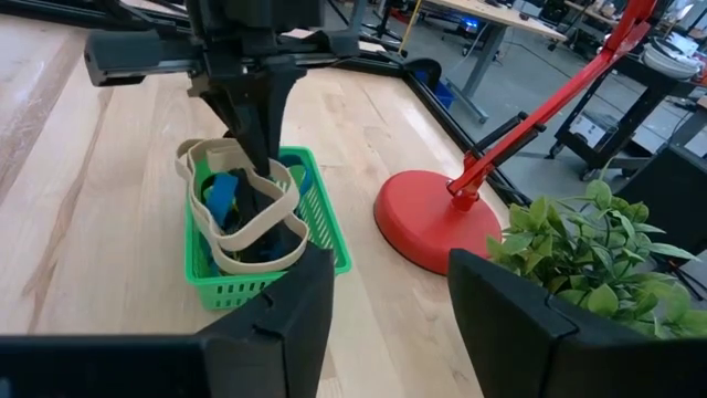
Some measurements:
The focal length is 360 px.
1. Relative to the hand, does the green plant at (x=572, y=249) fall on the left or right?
The lateral correction needed for the green plant at (x=572, y=249) is to the right.
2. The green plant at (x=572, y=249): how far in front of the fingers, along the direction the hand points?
The forward offset of the green plant at (x=572, y=249) from the gripper's fingertips along the approach axis is 11.8 cm.
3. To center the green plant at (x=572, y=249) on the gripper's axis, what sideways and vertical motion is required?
To line the gripper up with the green plant at (x=572, y=249) in its own frame, it should move 13.7 cm to the right and 6.0 cm down.
